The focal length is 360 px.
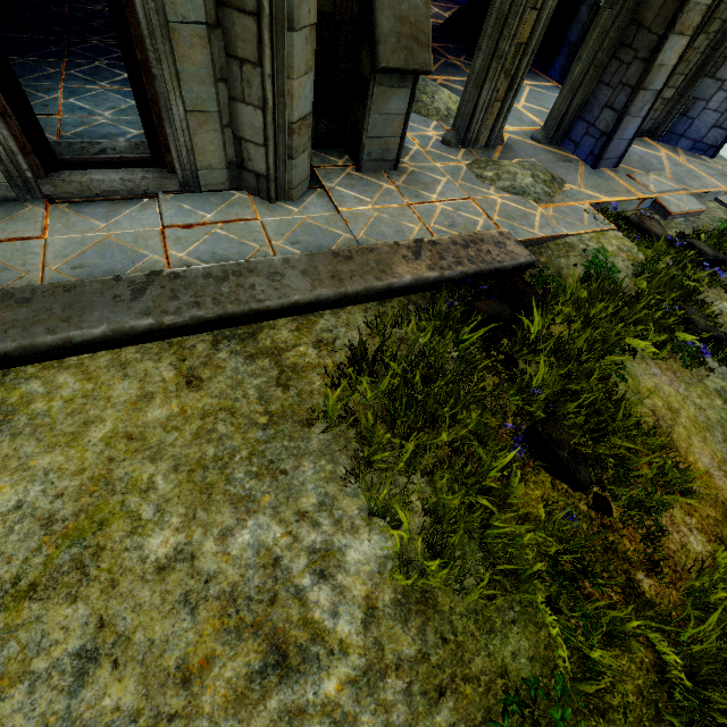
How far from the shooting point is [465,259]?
14.8 ft

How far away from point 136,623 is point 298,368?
2064mm

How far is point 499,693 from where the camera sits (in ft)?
6.40

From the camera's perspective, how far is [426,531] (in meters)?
2.43

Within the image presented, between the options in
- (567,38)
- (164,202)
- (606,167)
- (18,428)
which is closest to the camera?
(18,428)

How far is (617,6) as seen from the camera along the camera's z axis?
231 inches

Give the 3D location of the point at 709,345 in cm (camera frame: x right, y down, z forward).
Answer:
(458, -23, 481)

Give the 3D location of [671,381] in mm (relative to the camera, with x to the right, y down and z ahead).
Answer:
(3775, 216, 4449)

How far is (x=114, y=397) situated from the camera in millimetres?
2963

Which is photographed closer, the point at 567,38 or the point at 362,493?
the point at 362,493

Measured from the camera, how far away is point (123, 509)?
92.5 inches

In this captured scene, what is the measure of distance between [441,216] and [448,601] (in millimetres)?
4670

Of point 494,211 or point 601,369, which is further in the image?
point 494,211

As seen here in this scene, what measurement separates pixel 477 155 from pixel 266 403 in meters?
6.14

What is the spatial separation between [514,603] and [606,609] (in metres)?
0.75

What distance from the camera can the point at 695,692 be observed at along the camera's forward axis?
2160 mm

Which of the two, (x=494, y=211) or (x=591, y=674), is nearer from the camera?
(x=591, y=674)

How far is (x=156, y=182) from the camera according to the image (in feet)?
14.4

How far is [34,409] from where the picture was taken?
9.21 feet

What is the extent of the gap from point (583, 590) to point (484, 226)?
445cm

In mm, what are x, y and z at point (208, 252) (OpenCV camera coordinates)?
(-1720, -1228, 4031)

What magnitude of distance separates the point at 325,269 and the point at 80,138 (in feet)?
13.4

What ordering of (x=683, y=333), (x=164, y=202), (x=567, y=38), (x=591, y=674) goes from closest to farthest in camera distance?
(x=591, y=674), (x=164, y=202), (x=683, y=333), (x=567, y=38)
